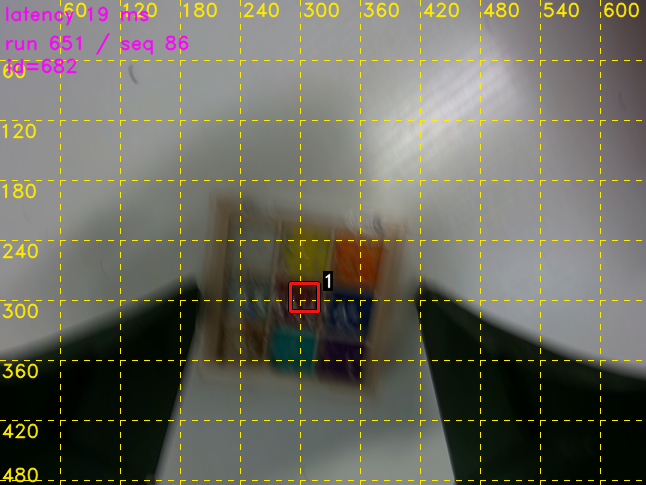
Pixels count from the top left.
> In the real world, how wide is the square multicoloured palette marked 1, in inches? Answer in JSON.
{"result_in": 2.7}
